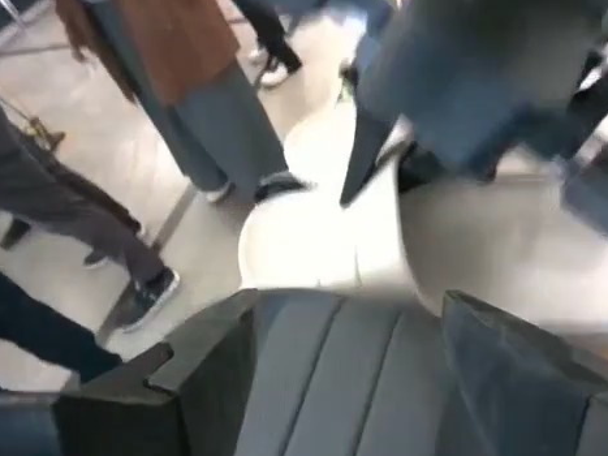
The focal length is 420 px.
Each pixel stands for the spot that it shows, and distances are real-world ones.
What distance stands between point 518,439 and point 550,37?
90mm

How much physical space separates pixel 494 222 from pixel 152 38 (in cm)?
123.5

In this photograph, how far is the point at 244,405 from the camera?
91mm

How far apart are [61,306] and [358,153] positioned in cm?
191.0

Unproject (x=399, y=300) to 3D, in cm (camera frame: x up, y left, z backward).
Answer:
(-3.1, -4.1, -18.2)

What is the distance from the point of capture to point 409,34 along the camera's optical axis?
0.11 metres

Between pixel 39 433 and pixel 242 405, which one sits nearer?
pixel 39 433

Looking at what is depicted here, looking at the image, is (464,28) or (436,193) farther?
(436,193)

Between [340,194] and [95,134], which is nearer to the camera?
[340,194]

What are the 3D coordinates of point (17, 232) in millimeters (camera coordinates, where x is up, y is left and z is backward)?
(-24, 1483, -2201)

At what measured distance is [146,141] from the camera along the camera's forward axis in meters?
2.38

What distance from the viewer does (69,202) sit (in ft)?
4.36

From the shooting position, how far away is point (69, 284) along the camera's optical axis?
1830mm

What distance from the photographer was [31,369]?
1489 millimetres

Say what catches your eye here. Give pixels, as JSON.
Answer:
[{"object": "inner black slide", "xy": [348, 373]}]

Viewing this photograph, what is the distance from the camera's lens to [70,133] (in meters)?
2.74

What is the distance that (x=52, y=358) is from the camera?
117.7cm

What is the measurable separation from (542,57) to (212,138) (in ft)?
4.77
